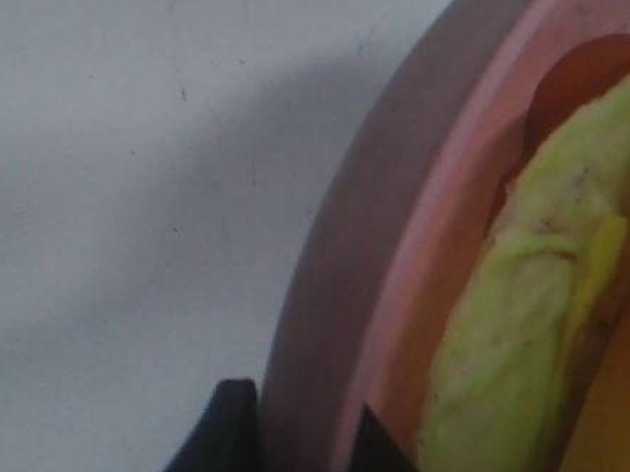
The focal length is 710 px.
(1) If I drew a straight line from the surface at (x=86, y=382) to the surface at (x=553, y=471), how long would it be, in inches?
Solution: 6.9in
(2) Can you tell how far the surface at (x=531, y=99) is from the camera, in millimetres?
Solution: 129mm
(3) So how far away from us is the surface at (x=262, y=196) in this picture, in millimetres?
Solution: 279mm
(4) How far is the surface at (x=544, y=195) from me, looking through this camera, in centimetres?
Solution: 12.4cm
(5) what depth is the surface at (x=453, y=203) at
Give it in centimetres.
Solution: 12.3cm
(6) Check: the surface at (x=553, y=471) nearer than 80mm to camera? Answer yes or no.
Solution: no
